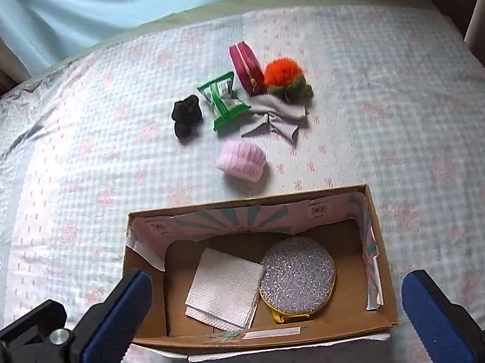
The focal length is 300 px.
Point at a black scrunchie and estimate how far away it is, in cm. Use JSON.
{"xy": [183, 117], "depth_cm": 50.2}
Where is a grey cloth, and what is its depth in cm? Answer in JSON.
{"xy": [277, 117], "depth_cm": 50.7}
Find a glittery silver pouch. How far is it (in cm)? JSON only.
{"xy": [299, 281], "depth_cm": 37.3}
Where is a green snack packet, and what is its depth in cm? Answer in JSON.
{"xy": [222, 98], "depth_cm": 50.7}
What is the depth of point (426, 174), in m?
0.431
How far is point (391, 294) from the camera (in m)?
0.281
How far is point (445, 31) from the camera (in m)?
0.557
